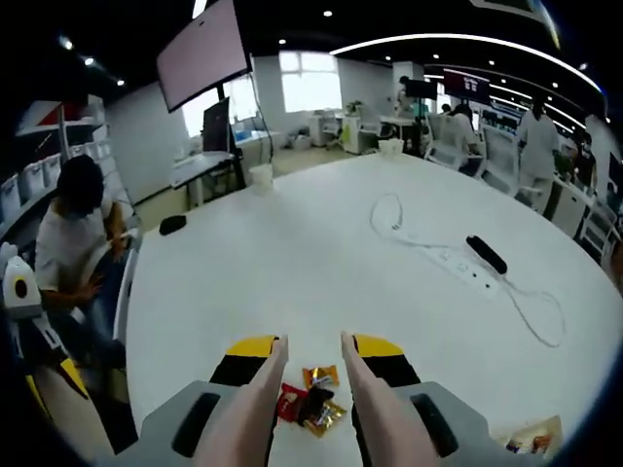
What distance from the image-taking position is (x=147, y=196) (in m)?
3.319

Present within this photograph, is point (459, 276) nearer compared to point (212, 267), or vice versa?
point (459, 276)

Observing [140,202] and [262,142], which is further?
[140,202]

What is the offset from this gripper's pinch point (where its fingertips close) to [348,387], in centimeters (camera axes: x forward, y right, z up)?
(6.1, 2.7, -11.1)

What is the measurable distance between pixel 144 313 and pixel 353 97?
5.816m

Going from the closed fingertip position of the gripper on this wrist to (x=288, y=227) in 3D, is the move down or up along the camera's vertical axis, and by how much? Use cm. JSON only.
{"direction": "up", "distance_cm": 8.7}

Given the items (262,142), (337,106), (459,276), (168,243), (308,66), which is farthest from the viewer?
(337,106)

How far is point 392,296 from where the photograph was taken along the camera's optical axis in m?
0.286

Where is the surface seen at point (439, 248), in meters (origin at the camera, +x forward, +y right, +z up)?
(0.355, 0.246, -0.014)

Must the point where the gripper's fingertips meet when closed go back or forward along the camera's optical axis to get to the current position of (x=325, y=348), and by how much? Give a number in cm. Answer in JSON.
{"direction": "forward", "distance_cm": 10.6}

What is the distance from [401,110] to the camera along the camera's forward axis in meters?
3.334

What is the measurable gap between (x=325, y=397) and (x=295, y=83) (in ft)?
17.336

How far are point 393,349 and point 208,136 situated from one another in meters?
1.030

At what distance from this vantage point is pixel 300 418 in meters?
0.156

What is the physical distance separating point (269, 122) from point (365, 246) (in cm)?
466.9

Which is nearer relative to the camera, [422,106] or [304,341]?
[304,341]

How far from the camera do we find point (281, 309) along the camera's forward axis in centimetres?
28.9

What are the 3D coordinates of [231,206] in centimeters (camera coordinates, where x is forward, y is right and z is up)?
(58.9, -25.6, 10.6)

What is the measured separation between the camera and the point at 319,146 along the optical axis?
437.0cm

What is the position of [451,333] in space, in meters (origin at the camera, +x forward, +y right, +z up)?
(0.218, 0.188, -0.127)

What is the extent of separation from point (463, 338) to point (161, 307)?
1.643 ft

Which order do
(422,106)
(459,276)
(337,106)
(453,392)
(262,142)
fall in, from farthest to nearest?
(337,106) > (422,106) > (262,142) > (459,276) > (453,392)

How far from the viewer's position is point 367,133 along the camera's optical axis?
319.2 cm

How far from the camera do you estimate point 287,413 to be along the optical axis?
6.30 inches

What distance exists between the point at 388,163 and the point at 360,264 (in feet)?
2.020

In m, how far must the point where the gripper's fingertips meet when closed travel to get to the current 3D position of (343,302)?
0.169

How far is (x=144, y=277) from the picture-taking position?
36.2cm
